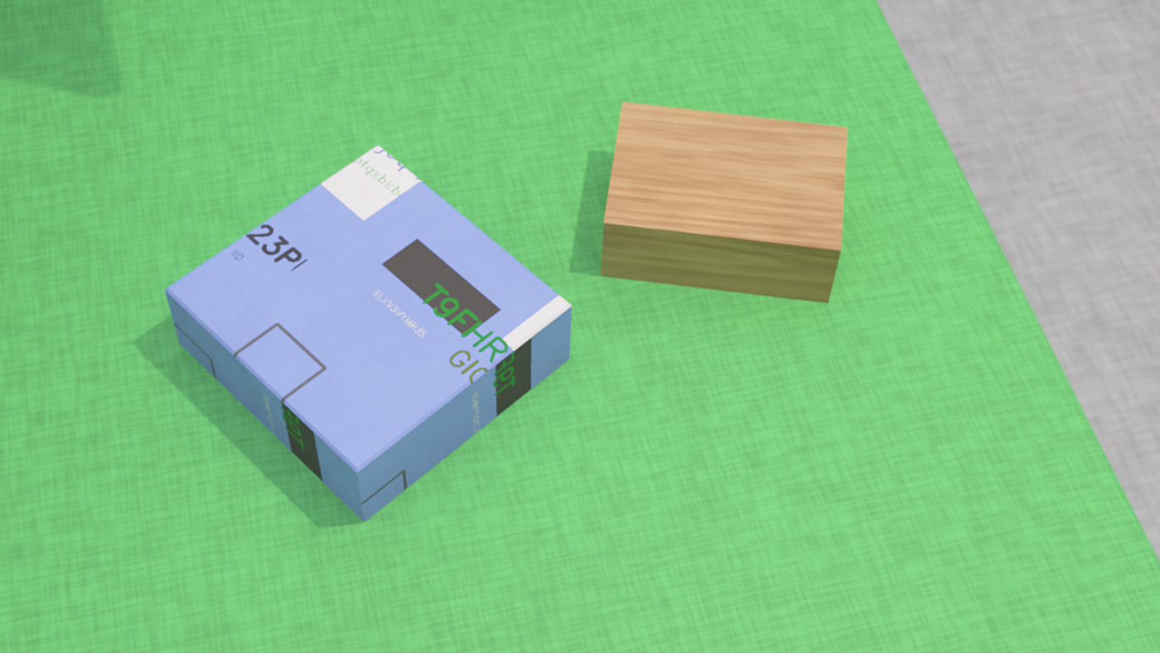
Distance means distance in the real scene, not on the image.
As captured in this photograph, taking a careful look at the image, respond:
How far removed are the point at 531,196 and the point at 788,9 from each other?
12.8 cm

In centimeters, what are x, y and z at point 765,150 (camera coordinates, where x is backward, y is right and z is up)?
(-54.2, 5.8, 5.5)

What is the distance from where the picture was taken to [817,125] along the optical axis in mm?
549

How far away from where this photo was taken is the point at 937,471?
506 millimetres

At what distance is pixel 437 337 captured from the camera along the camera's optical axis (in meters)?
0.494

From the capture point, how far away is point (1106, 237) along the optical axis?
153.8 cm

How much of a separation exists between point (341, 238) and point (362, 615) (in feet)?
0.374

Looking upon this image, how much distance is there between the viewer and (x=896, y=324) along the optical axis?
0.537 meters

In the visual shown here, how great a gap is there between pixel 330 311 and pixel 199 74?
0.449ft

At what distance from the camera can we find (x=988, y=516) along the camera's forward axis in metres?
0.497

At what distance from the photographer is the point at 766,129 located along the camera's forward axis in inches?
21.54

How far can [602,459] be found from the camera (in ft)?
1.657

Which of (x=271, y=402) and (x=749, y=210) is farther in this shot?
(x=749, y=210)

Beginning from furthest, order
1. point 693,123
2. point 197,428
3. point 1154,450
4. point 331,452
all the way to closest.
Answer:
1. point 1154,450
2. point 693,123
3. point 197,428
4. point 331,452

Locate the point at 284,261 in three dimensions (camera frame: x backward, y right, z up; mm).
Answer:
(-508, -87, 19)

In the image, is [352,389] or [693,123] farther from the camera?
[693,123]

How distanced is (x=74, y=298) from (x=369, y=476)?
12.6cm
